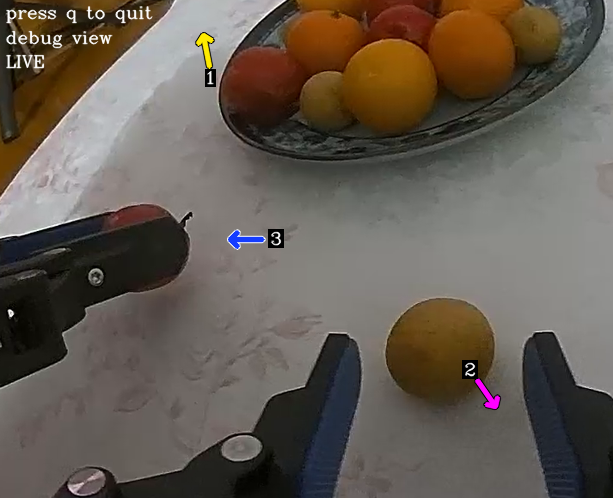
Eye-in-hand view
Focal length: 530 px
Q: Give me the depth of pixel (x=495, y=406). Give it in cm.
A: around 12.4 cm
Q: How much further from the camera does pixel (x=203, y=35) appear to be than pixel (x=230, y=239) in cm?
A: around 13.8 cm
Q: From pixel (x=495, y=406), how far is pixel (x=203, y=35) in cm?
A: around 30.7 cm
